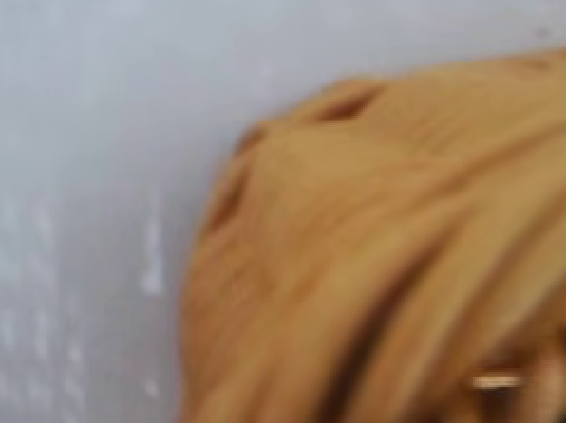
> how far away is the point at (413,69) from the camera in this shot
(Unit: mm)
Its depth is about 155 millimeters.
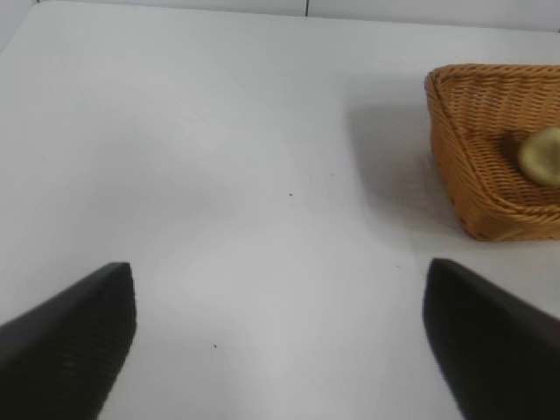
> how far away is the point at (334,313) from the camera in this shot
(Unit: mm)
Its depth is about 380 millimeters.
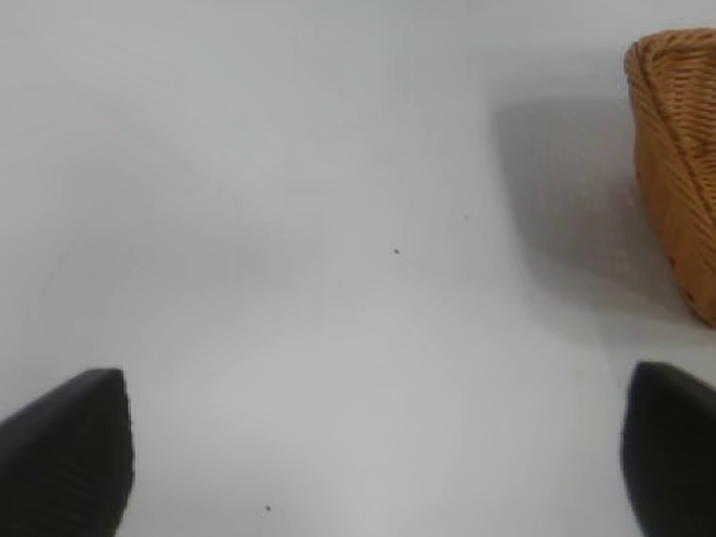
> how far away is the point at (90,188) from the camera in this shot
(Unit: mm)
Its depth is about 477 millimeters.
